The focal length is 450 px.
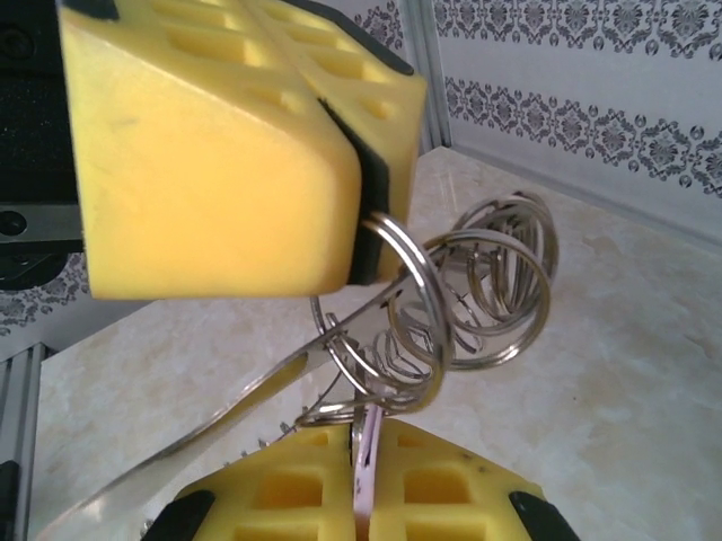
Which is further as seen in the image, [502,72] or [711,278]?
[502,72]

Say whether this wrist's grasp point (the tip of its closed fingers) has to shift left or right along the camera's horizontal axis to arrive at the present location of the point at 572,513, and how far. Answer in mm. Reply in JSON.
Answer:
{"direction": "right", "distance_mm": 149}

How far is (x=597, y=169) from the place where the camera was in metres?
0.57

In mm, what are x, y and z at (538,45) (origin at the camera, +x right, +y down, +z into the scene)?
(222, -288, 551)

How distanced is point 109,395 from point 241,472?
0.55 meters

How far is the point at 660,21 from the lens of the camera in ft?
1.39

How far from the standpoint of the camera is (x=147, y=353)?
0.57 m

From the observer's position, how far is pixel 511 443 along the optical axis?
360mm

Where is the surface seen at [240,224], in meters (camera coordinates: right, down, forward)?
(-0.013, -0.006, 0.049)

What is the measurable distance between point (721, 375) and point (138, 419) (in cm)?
55.6

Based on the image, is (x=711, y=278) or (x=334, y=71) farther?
(x=711, y=278)

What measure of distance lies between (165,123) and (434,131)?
80.8 cm

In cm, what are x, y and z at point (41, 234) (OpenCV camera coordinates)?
(-7.6, -1.0, 10.4)

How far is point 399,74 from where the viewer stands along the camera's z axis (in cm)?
7.3

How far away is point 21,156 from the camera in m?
0.09

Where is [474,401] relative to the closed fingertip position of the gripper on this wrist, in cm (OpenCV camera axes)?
(10.1, 7.8, 30.3)

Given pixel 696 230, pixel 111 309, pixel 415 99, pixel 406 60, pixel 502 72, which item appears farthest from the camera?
pixel 406 60

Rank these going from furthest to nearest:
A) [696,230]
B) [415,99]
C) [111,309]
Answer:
[111,309] > [696,230] > [415,99]

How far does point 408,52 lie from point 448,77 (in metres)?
0.08

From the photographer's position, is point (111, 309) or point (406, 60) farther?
point (406, 60)

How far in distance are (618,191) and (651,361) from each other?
26.3cm

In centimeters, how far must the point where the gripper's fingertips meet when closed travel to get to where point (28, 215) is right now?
9.0

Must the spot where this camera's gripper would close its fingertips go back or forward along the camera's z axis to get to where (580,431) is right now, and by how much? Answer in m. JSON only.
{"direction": "forward", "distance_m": 0.259}

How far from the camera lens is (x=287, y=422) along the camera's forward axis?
1.416 ft

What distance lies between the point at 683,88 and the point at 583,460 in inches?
14.66

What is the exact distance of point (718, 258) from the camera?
0.44m

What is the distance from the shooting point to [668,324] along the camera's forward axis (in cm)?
40.2
